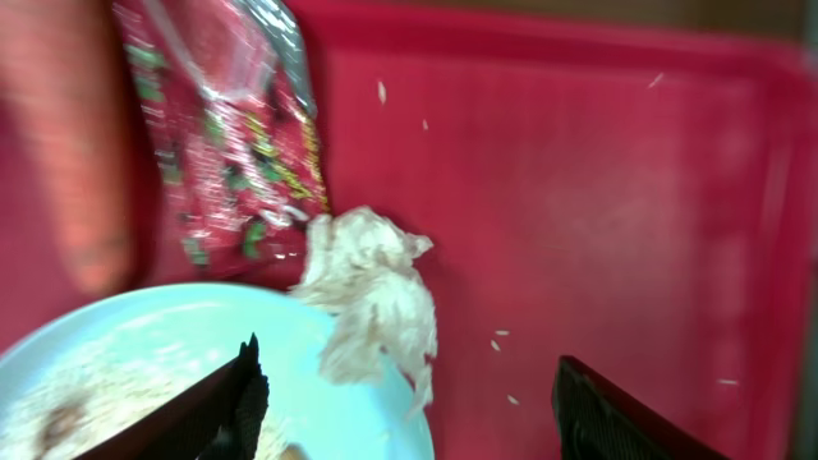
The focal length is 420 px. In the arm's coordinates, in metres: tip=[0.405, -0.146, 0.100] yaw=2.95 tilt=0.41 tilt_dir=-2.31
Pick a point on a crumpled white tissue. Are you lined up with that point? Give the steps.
Crumpled white tissue: at (371, 300)
Going straight down, the gripper lands at: (370, 302)
Offset right in the image ≈ 0.001 m
Offset up in the image ≈ 0.000 m
Image right, in the arm's axes = (cos(yaw), sin(yaw)) = (cos(2.95), sin(2.95)) = (-0.982, 0.190)
Image up, in the arm's axes = (-sin(yaw), cos(yaw)) = (-0.190, -0.982)
Move = offset right × image right + offset up × image up = 0.001 × (-0.982, 0.190) + 0.000 × (-0.190, -0.982) = (-0.001, 0.000) m
New position = tip + move = (0.405, -0.146) + (-0.001, 0.000) = (0.404, -0.146) m
Length of the move = √((-0.001)² + 0.000²) = 0.001 m
Lined up (within 0.02 m)? 0.001 < 0.02, so yes
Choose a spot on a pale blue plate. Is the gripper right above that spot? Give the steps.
Pale blue plate: at (192, 322)
Going straight down, the gripper lands at: (370, 302)
Offset right in the image ≈ -0.069 m
Offset up in the image ≈ -0.012 m
Image right, in the arm's axes = (cos(yaw), sin(yaw)) = (cos(2.95), sin(2.95)) = (-0.982, 0.190)
Image up, in the arm's axes = (-sin(yaw), cos(yaw)) = (-0.190, -0.982)
Move = offset right × image right + offset up × image up = -0.069 × (-0.982, 0.190) + (-0.012) × (-0.190, -0.982) = (0.070, -0.001) m
New position = tip + move = (0.405, -0.146) + (0.070, -0.001) = (0.475, -0.147) m
Length of the move = √(0.070² + (-0.001)²) = 0.070 m
Lined up (within 0.02 m)? 0.070 ≥ 0.02, so no
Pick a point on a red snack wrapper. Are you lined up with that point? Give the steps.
Red snack wrapper: at (225, 141)
Going straight down, the gripper lands at: (370, 302)
Offset right in the image ≈ -0.054 m
Offset up in the image ≈ 0.061 m
Image right, in the arm's axes = (cos(yaw), sin(yaw)) = (cos(2.95), sin(2.95)) = (-0.982, 0.190)
Image up, in the arm's axes = (-sin(yaw), cos(yaw)) = (-0.190, -0.982)
Move = offset right × image right + offset up × image up = -0.054 × (-0.982, 0.190) + 0.061 × (-0.190, -0.982) = (0.041, -0.070) m
New position = tip + move = (0.405, -0.146) + (0.041, -0.070) = (0.446, -0.216) m
Length of the move = √(0.041² + (-0.070)²) = 0.081 m
Lined up (within 0.02 m)? 0.081 ≥ 0.02, so no
